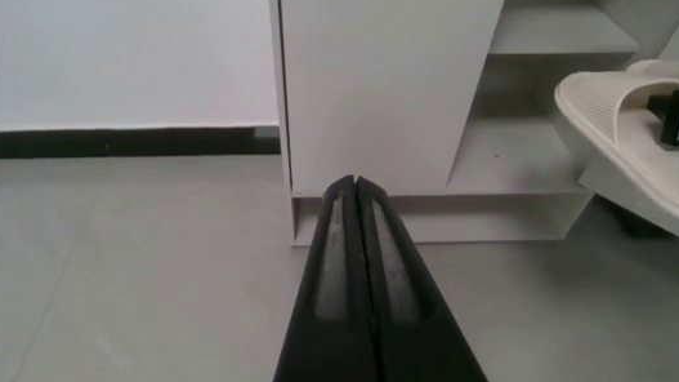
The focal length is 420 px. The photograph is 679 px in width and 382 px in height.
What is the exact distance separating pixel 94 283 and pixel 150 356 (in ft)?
0.649

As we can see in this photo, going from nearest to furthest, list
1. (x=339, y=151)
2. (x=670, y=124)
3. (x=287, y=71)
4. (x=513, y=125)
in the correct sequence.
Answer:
(x=670, y=124) → (x=287, y=71) → (x=339, y=151) → (x=513, y=125)

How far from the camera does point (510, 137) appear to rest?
0.858 meters

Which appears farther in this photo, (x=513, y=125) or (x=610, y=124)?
(x=513, y=125)

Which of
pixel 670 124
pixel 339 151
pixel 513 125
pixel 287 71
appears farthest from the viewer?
pixel 513 125

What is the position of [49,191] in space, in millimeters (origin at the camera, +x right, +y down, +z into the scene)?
(-648, 1, 901)

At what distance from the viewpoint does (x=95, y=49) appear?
820 mm

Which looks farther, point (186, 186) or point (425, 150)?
point (186, 186)

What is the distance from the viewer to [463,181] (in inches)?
30.50

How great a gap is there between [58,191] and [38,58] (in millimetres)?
280

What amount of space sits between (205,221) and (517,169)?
2.057ft

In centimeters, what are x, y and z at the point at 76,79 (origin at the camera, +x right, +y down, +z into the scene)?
(-55.0, -23.3, 85.7)

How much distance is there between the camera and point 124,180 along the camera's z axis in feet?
3.064

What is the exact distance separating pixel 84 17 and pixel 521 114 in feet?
2.914

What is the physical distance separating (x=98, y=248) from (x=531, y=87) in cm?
98.1

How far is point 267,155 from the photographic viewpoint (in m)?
1.004

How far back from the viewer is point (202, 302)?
0.751 m

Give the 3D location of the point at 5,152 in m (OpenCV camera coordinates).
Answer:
(-0.786, -0.090, 0.946)

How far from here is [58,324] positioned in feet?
2.318

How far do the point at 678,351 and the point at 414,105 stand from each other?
0.646 meters

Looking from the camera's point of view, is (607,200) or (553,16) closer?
(553,16)

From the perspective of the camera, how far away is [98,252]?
0.809m

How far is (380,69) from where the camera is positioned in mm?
574
